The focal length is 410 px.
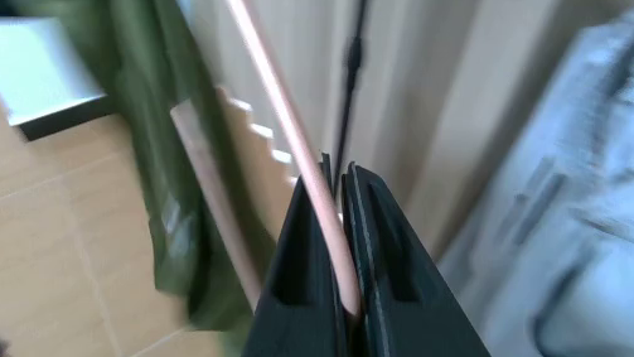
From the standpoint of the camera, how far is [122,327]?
1145 millimetres

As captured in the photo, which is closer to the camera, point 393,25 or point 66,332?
point 393,25

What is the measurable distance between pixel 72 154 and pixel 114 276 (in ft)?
2.050

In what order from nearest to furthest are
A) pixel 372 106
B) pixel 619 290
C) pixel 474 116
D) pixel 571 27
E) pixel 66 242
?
pixel 619 290
pixel 571 27
pixel 474 116
pixel 372 106
pixel 66 242

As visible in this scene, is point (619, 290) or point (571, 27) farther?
point (571, 27)

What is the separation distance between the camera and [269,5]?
932 millimetres

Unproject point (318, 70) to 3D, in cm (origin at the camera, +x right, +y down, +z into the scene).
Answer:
(0.3, -27.5, 104.1)

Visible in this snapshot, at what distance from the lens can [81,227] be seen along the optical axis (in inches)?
54.02

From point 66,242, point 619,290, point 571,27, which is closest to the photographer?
point 619,290

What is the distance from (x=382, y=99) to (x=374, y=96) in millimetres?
19

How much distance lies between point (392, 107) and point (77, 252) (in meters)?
1.111

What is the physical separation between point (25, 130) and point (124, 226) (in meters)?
0.683

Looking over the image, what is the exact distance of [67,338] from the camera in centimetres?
112.1

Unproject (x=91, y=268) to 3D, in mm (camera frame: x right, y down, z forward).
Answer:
(-725, 287, 1271)

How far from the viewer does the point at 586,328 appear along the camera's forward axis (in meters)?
0.316

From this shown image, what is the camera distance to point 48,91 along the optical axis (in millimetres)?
1615

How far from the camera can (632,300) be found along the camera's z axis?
286 millimetres

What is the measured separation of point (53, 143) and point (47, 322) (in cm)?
79.4

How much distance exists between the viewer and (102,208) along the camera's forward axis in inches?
56.15

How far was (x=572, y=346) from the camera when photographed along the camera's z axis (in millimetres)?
333

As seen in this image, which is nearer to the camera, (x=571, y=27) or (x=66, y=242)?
(x=571, y=27)

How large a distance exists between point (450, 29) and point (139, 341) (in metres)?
1.105

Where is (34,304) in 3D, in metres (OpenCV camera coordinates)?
(-0.855, 0.382, 1.185)
